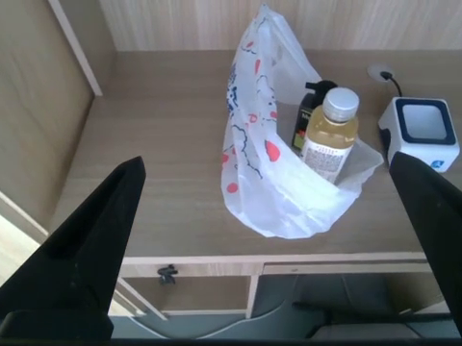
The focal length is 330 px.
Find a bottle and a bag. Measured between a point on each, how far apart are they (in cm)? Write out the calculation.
Bottle: at (334, 123), depth ~ 38.1 cm
Bag: at (285, 202), depth ~ 41.6 cm
Difference across the image ~ 10.8 cm
Depth difference = 41.6 - 38.1 = 3.5 cm
Distance = sqrt(difference across the image**2 + depth difference**2) = sqrt(10.8**2 + 3.5**2) = 11.4 cm
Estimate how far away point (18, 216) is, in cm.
45.6
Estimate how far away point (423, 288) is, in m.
0.906
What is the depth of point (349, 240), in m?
0.458
